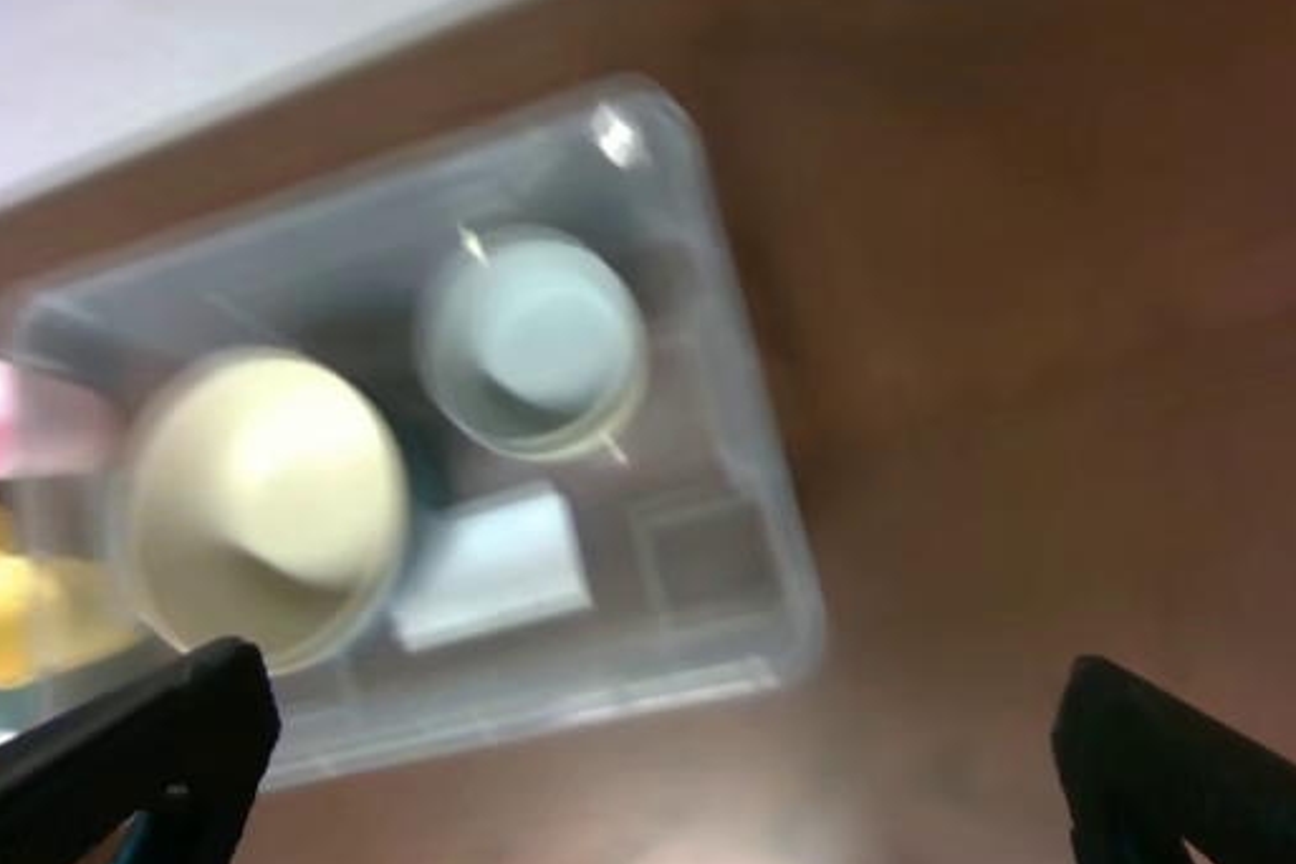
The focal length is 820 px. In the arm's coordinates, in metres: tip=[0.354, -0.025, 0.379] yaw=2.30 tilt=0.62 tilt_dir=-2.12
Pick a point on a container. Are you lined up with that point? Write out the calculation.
Container: at (678, 617)
Spot straight below the gripper: (790, 584)
Gap right in the picture: about -0.066 m
Gap up in the picture: about -0.020 m
Picture right, in the arm's axes = (cos(yaw), sin(yaw)) = (cos(2.30), sin(2.30)) = (-0.666, 0.746)
Picture up, in the arm's axes = (-sin(yaw), cos(yaw)) = (-0.746, -0.666)
Move = gap right * picture right + gap up * picture up = -0.066 * (-0.666, 0.746) + (-0.020) * (-0.746, -0.666) = (0.059, -0.036) m
Goal = tip + move = (0.354, -0.025) + (0.059, -0.036) = (0.413, -0.061) m
Length of the move = sqrt(0.059^2 + (-0.036)^2) = 0.069 m
Lined up (within 0.02 m)? 0.069 >= 0.02, so no
